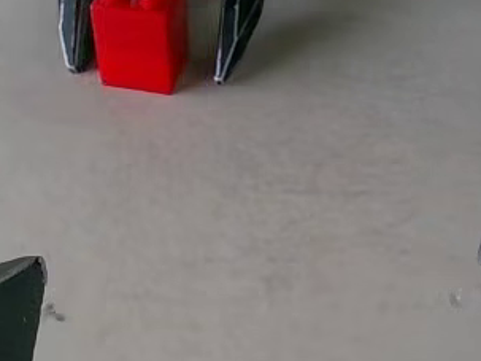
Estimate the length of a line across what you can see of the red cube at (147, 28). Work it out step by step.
Real span: about 3.7 cm
Opposite edges: (93, 25), (186, 31)
Span in pixels = sqrt((186 - 93)^2 + (31 - 25)^2) = 93 px
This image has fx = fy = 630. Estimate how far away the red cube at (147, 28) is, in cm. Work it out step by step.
Distance = focal length * real span / span in pixels = 630 * 3.7 / 93 = 25.1 cm
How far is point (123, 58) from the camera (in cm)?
25.1
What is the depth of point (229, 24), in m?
0.255
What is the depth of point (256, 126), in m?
0.244
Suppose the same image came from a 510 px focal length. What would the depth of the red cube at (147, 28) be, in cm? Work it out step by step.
Distance = focal length * real span / span in pixels = 510 * 3.7 / 93 = 20.3 cm
